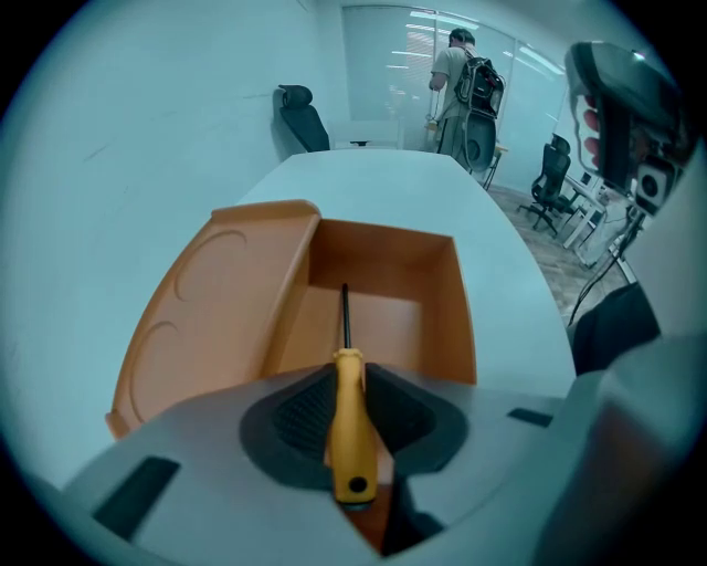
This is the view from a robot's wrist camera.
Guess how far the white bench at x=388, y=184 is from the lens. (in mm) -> 322mm.
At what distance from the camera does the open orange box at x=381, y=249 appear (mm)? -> 165mm.
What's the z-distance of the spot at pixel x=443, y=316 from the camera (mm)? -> About 133mm from the camera.
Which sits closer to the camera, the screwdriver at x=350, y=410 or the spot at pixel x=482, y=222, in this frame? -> The screwdriver at x=350, y=410 is in front.
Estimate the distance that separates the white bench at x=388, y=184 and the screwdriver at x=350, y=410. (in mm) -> Somewhere around 382mm.
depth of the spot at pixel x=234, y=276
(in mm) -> Its depth is about 116mm.
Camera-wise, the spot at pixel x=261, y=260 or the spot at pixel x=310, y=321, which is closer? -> Closer: the spot at pixel x=261, y=260
